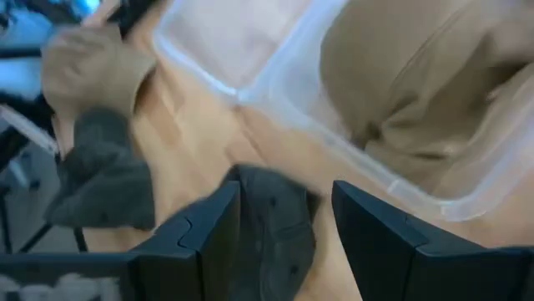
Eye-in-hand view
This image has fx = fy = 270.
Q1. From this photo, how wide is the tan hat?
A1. My estimate is 8.9 inches.

